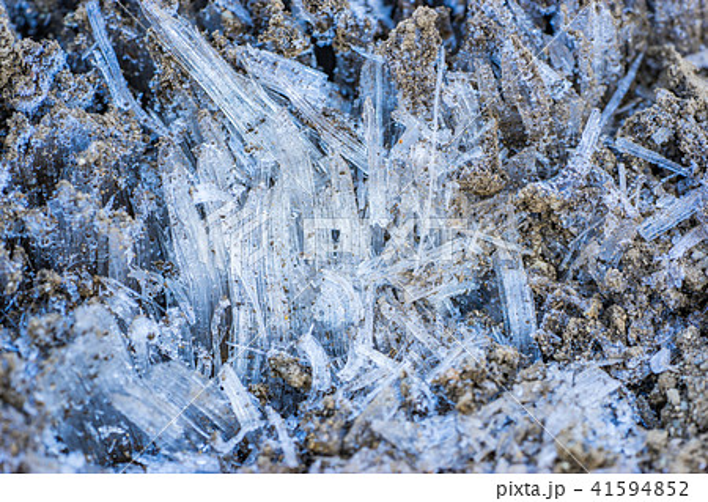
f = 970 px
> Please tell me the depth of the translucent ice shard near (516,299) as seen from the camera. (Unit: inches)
The estimated depth of the translucent ice shard near (516,299) from the camera is 8.7 inches.
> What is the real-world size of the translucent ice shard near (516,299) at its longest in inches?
The object referred to as the translucent ice shard near (516,299) is roughly 1.0 inches long.
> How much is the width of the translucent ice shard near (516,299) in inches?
For the translucent ice shard near (516,299), the width is 0.3 inches.
